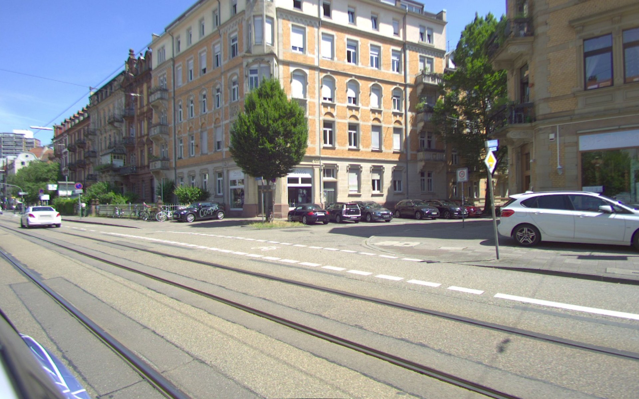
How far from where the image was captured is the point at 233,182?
30.4 metres

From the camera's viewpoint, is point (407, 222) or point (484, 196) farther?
point (484, 196)

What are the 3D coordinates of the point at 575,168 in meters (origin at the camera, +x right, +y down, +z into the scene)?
(10.29, -1.16, 13.10)

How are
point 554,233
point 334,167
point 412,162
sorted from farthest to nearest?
1. point 412,162
2. point 334,167
3. point 554,233

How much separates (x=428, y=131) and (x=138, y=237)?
1142 inches

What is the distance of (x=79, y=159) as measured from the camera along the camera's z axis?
2467 inches

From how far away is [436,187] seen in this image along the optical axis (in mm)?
34611

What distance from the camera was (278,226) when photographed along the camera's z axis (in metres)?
19.5

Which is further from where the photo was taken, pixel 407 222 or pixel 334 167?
pixel 334 167

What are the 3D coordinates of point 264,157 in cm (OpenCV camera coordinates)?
(-300, -240, 2008)

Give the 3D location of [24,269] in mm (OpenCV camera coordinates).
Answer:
(-6648, 1594, 7620)

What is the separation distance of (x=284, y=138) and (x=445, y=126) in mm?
20908

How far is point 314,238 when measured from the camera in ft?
46.1

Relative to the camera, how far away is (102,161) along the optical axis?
174ft

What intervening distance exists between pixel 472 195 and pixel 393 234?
26826 millimetres

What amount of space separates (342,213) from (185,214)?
36.7ft

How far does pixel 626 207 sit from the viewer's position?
27.7 feet

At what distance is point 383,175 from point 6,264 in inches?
1096

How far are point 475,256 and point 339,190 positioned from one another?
21.3m

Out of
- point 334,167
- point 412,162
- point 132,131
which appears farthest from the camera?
point 132,131

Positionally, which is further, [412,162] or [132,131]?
[132,131]

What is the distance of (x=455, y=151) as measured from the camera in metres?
36.5

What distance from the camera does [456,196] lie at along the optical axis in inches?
1441
